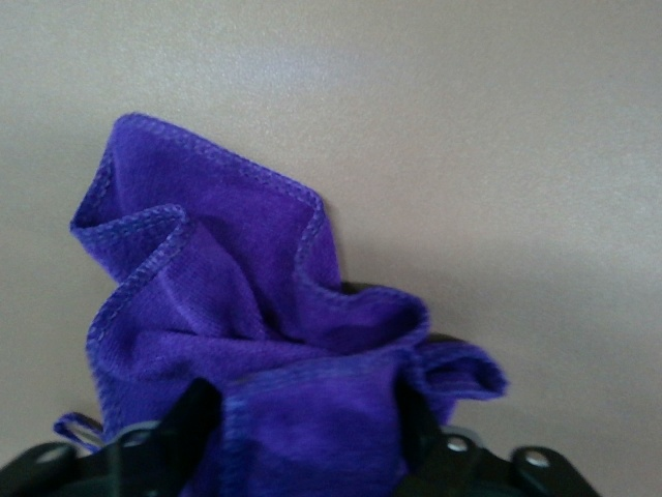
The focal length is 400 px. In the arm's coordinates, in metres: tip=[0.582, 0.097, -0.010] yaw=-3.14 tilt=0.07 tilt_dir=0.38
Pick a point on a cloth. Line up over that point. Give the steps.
Cloth: pixel (239, 311)
Where the gripper would land: (307, 395)
Error right in the image ≈ -0.019 m
Error up in the image ≈ 0.043 m
Image right, in the arm's axes = (cos(yaw), sin(yaw)) = (cos(-3.14), sin(-3.14)) = (-1.000, -0.002)
Image up, in the arm's axes = (-sin(yaw), cos(yaw)) = (0.002, -1.000)
Move = error right * image right + error up * image up = -0.019 * (-1.000, -0.002) + 0.043 * (0.002, -1.000) = (0.019, -0.043) m
Target = tip + move = (0.582, 0.097) + (0.019, -0.043) = (0.601, 0.054) m
Length of the move = sqrt(0.019^2 + (-0.043)^2) = 0.047 m
Lined up already (within 0.02 m)? 0.047 >= 0.02, so no
